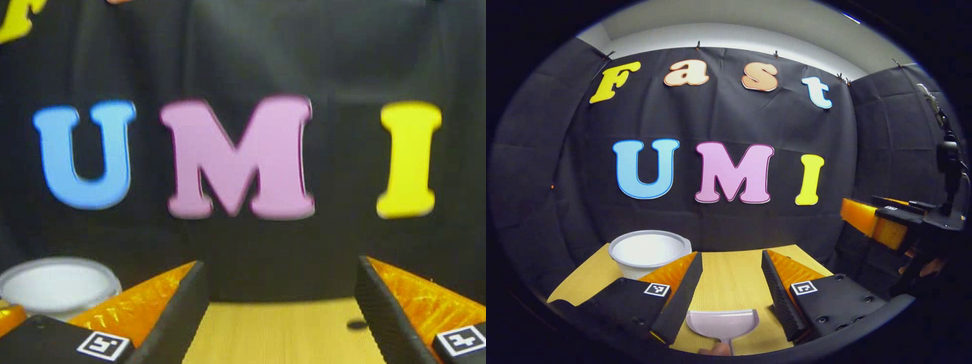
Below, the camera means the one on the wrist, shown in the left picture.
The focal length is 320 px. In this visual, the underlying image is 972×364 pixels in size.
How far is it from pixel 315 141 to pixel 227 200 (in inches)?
6.09

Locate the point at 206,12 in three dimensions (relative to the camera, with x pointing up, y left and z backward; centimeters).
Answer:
(26.4, 5.8, -36.6)

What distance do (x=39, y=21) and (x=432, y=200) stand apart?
755 millimetres

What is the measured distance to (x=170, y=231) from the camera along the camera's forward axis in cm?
46.0

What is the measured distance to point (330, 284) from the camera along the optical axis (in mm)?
465

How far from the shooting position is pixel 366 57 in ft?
1.202

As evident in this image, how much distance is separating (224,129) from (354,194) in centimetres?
20.9

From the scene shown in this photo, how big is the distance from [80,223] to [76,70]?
28.1 centimetres

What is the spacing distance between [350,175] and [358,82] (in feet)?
0.483

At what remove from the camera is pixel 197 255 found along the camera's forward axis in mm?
467

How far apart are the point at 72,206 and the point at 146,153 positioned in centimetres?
18.2

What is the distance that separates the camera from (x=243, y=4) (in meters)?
0.362

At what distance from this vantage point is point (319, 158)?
1.339 ft

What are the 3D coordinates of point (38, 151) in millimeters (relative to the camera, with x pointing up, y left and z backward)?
(45, 356, -448)

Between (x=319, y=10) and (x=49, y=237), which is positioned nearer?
(x=319, y=10)

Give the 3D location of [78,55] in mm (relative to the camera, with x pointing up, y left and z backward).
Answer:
(212, 267, -399)

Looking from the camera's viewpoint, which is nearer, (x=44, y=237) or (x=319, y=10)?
(x=319, y=10)

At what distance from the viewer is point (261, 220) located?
1.446 ft

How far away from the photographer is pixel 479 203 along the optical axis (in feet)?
1.318

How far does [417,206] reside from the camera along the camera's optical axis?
419 millimetres
